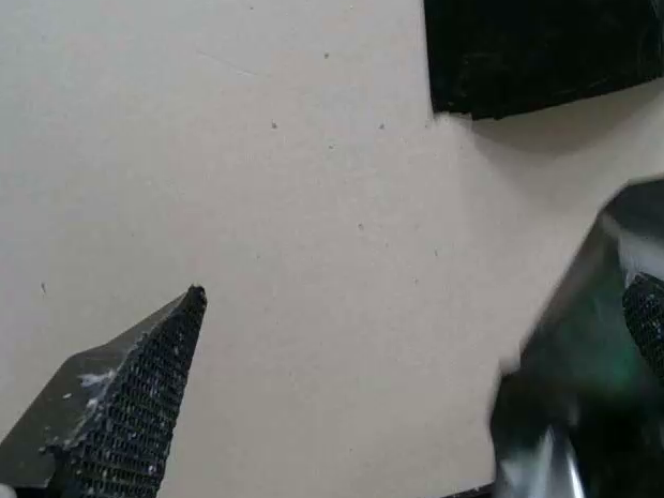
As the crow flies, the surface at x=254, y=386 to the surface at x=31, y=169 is 27.4 centimeters.
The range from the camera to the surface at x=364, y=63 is 51.2 centimeters.
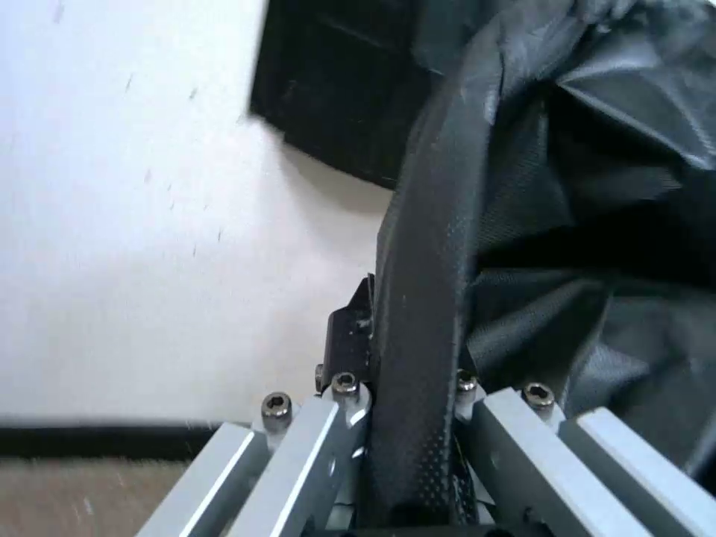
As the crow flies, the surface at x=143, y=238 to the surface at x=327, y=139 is 21.9 centimeters.
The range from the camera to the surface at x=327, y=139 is 37.9 centimeters.
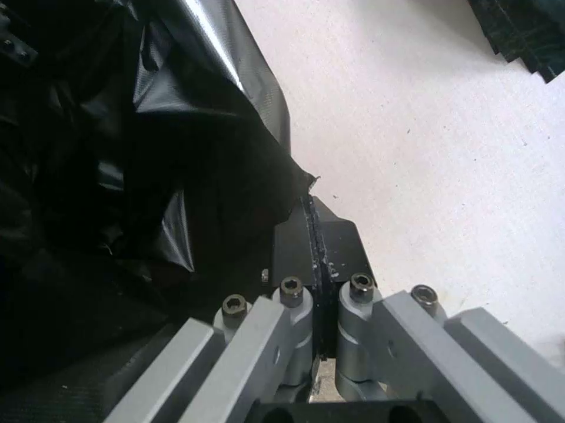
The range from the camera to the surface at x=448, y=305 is 47.4 centimeters.
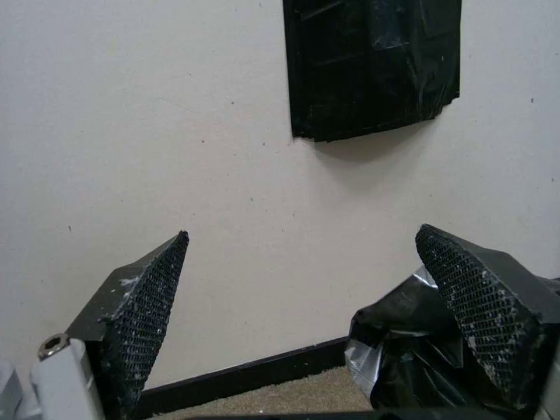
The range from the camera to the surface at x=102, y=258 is 52.6 centimeters.
